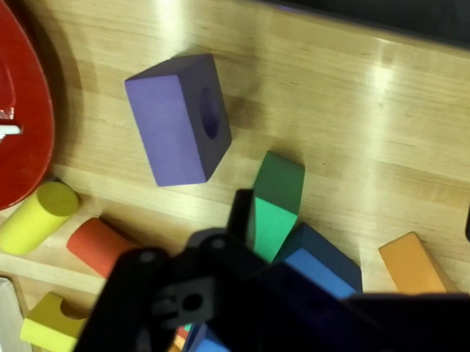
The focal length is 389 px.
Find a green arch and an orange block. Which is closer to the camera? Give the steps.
Green arch: pixel (274, 227), depth ≈ 27.3 cm
Orange block: pixel (411, 266), depth ≈ 34.2 cm
Depths: 27.3 < 34.2
Closer: green arch
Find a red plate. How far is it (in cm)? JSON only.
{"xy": [31, 103], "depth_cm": 32.0}
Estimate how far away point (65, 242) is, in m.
0.403
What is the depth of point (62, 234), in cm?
39.9
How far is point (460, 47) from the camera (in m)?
0.284
